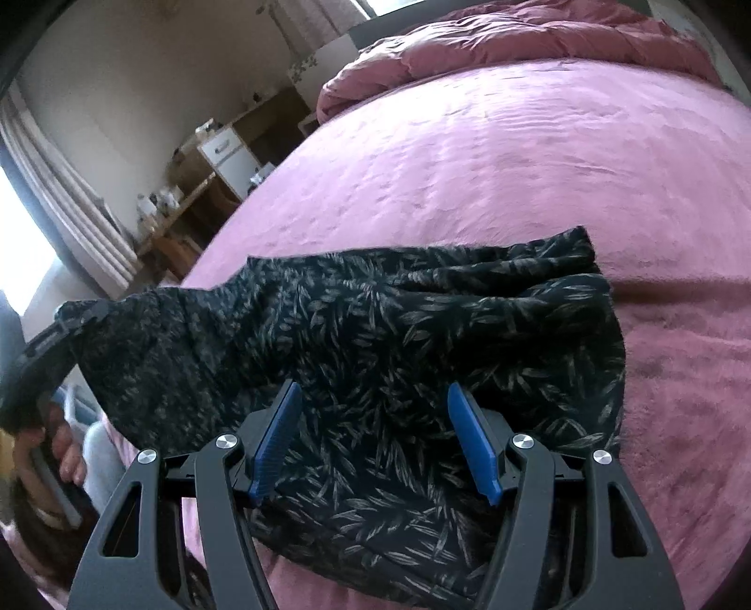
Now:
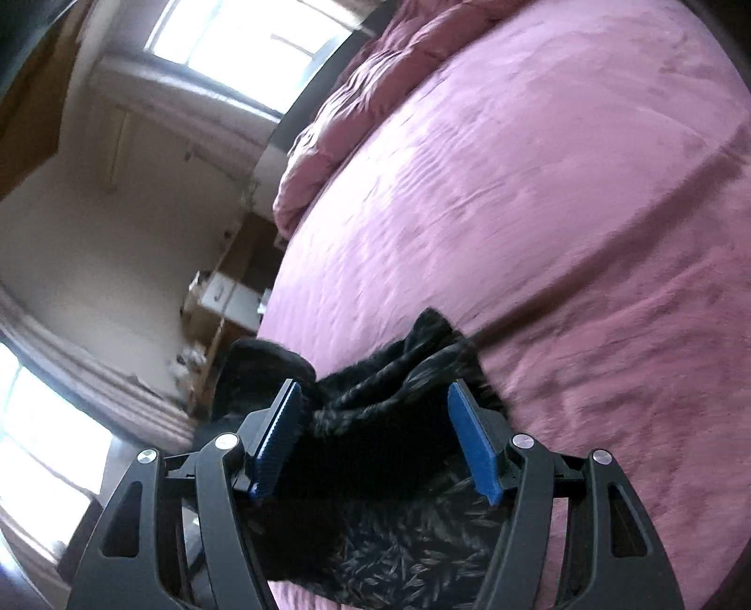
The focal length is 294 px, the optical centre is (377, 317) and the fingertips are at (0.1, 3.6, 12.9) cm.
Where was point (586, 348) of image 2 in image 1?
[687, 350]
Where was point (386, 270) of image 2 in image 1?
[477, 178]
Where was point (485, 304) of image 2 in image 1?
[607, 261]
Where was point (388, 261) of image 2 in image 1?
[480, 171]
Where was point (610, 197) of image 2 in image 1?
[721, 251]
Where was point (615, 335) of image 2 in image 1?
[708, 353]
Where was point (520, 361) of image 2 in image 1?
[632, 332]
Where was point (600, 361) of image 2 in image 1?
[695, 367]
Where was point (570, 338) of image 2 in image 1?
[675, 335]
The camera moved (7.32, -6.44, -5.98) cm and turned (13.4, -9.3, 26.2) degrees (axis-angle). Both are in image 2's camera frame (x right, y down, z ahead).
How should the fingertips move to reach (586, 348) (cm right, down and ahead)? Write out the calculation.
In image 1: (687, 350)
Lens distortion: too large to triangulate
Estimated depth ≈ 12.2 cm
Right of the camera ≈ 10.8 cm
Down from the camera ≈ 1.6 cm
Offset = (right, down, depth) − fingertips = (10.8, 1.6, 12.2) − (0.1, 3.6, 12.9) = (10.7, -2.0, -0.7) cm
Is that point where the fingertips would close? no
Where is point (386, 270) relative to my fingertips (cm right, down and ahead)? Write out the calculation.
In image 1: (477, 178)
Lens distortion: significant, but it mostly cancels in the depth
With the camera's turn undone = (477, 178) rotated by (-13.4, 9.3, -26.2) degrees = (464, 210)
Shift in x = 464 − 386 = 78 px
Pixels from centre = 464 − 377 = 87 px
Depth = (focal length × move right − pixels from centre × move ahead) / shift = (294 × 7.32 − 87 × (-5.98)) / 78 = (2152.08 − (-520.26)) / 78 = 2672.34 / 78 = 34.3 cm
Right of the camera ≈ 1.2 cm
Down from the camera ≈ -5.4 cm
Offset = (right, down, depth) − fingertips = (1.2, -5.4, 34.3) − (0.1, 3.6, 12.9) = (1.1, -9.0, 21.4) cm
Is that point where the fingertips would close? no
